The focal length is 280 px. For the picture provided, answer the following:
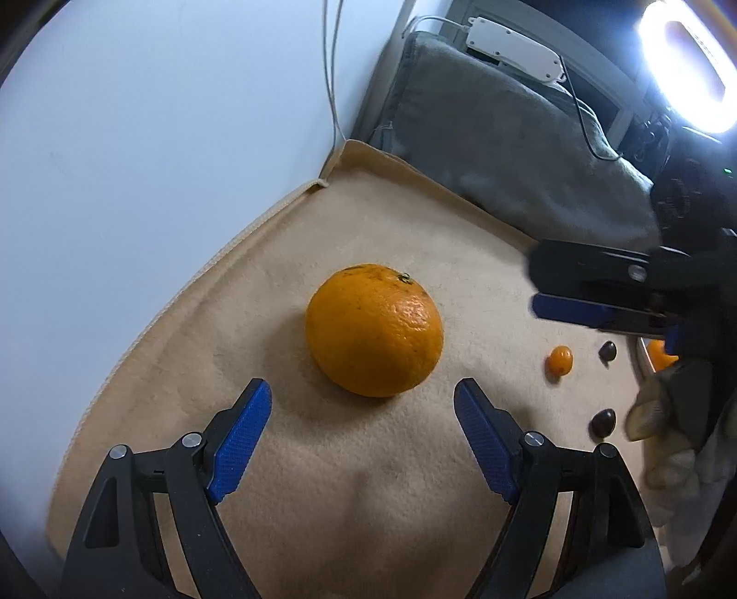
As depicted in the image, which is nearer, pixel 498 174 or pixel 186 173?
pixel 186 173

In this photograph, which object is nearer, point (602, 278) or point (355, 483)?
point (602, 278)

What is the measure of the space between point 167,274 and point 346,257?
12.8 centimetres

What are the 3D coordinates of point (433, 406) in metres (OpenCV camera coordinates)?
(0.040, 0.057, 0.151)

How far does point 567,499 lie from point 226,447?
0.691ft

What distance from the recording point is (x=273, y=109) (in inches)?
5.34

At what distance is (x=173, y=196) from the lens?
9.9 cm

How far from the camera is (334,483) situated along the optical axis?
0.362 feet

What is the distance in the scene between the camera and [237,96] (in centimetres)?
10.0

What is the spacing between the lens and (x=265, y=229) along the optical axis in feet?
0.658

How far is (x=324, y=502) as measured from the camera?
0.338 ft

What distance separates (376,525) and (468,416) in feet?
0.226

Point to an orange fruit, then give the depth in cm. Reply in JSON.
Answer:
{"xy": [374, 330], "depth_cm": 11.8}

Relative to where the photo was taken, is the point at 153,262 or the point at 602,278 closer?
the point at 602,278

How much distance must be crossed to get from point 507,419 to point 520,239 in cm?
30.8

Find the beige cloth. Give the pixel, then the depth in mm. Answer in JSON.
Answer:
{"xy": [322, 507], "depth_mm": 101}

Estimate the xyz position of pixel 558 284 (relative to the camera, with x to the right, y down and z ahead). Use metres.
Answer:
(0.064, -0.007, 0.077)

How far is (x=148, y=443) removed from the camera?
3.57 inches

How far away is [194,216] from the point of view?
122 mm
